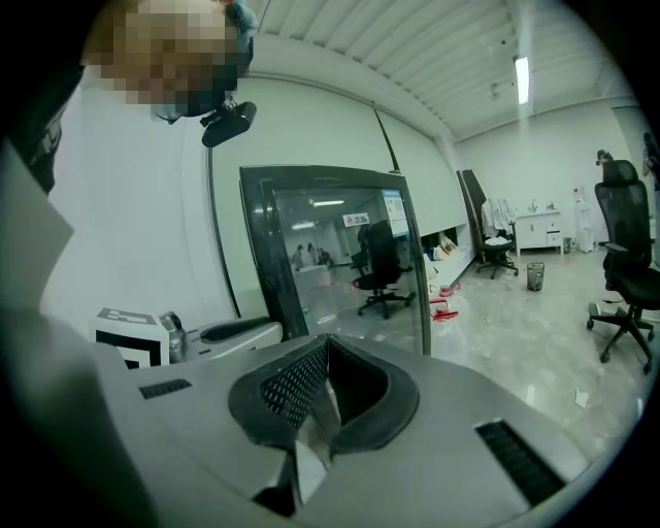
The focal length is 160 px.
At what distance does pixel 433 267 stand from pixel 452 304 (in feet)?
2.465

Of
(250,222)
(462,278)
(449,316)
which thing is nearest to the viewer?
(250,222)

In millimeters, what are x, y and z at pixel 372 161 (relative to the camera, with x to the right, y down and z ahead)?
(426, -1003, 1397)

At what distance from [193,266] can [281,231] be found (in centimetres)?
65.3

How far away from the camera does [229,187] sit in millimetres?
792

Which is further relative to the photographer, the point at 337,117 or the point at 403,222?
the point at 337,117

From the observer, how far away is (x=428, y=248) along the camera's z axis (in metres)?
2.120

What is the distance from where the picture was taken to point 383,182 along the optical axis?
12.77 inches

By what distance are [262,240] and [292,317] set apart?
0.370ft

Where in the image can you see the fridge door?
(330, 259)

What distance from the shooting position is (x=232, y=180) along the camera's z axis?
80.1cm

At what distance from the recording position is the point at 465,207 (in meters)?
2.319

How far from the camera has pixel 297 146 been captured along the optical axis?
101.1cm

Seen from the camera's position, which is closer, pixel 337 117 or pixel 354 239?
pixel 354 239

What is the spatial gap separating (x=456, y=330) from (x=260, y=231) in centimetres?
85.5

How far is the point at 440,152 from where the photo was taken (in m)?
2.337

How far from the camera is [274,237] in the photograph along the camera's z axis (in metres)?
0.208

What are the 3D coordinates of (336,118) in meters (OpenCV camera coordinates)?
(0.058, -1.392, 1.208)
